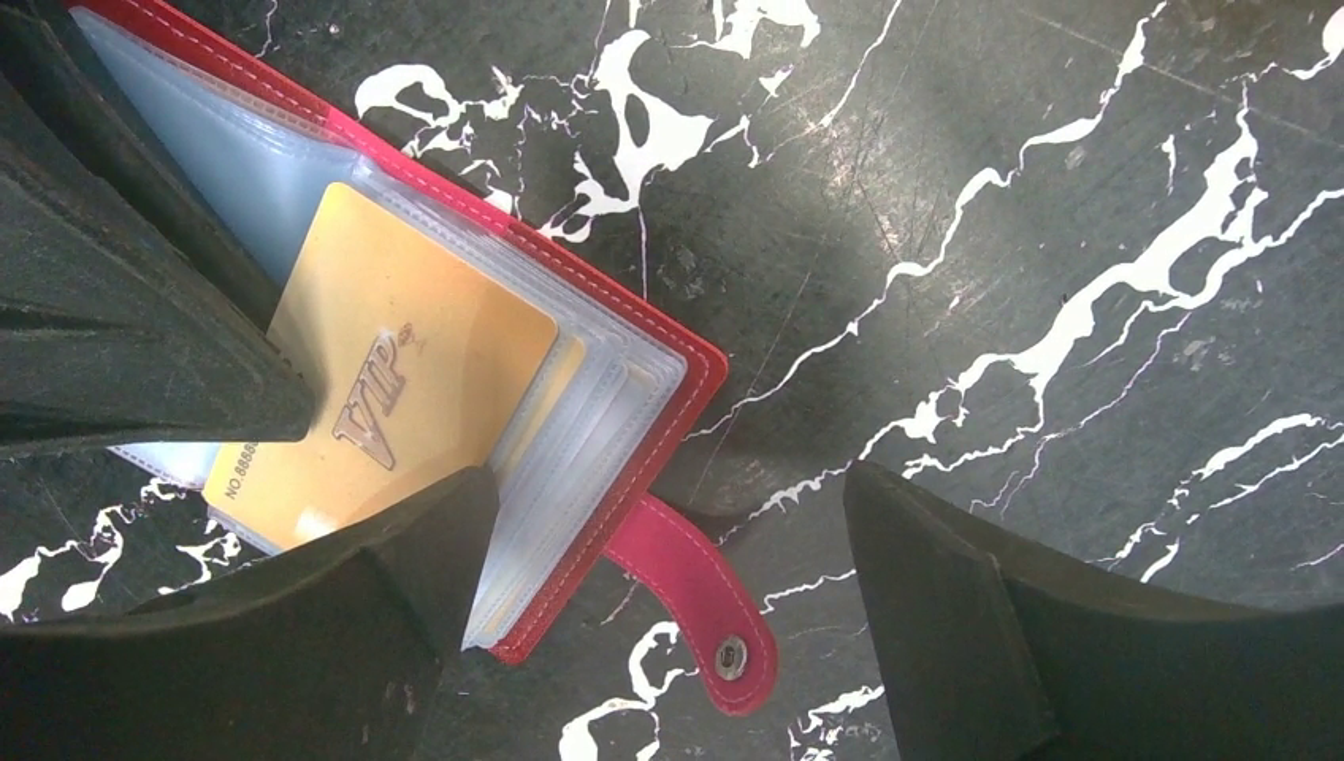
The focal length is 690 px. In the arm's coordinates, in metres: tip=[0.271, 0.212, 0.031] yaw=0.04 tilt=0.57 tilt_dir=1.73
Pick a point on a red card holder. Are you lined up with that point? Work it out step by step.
Red card holder: pixel (645, 538)
Spot straight below the gripper: (669, 449)
Error right in the picture ~ -0.006 m
Error up in the picture ~ -0.024 m
Picture right, in the arm's axes = (cos(yaw), sin(yaw)) = (cos(0.04), sin(0.04)) = (0.999, 0.040)
Picture up, in the arm's axes = (-sin(yaw), cos(yaw)) = (-0.040, 0.999)
Move = error right * picture right + error up * picture up = -0.006 * (0.999, 0.040) + (-0.024) * (-0.040, 0.999) = (-0.005, -0.024) m
Goal = tip + move = (0.271, 0.212) + (-0.005, -0.024) = (0.266, 0.188) m
Length of the move = sqrt((-0.005)**2 + (-0.024)**2) = 0.025 m
Lined up (within 0.02 m)? 0.025 >= 0.02, so no
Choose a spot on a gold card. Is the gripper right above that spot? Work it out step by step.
Gold card: pixel (412, 341)
Spot straight below the gripper: (669, 449)
Error right in the picture ~ -0.052 m
Error up in the picture ~ 0.030 m
Picture right, in the arm's axes = (cos(yaw), sin(yaw)) = (cos(0.04), sin(0.04)) = (0.999, 0.040)
Picture up, in the arm's axes = (-sin(yaw), cos(yaw)) = (-0.040, 0.999)
Move = error right * picture right + error up * picture up = -0.052 * (0.999, 0.040) + 0.030 * (-0.040, 0.999) = (-0.053, 0.028) m
Goal = tip + move = (0.271, 0.212) + (-0.053, 0.028) = (0.218, 0.240) m
Length of the move = sqrt((-0.053)**2 + 0.028**2) = 0.060 m
Lined up (within 0.02 m)? 0.060 >= 0.02, so no
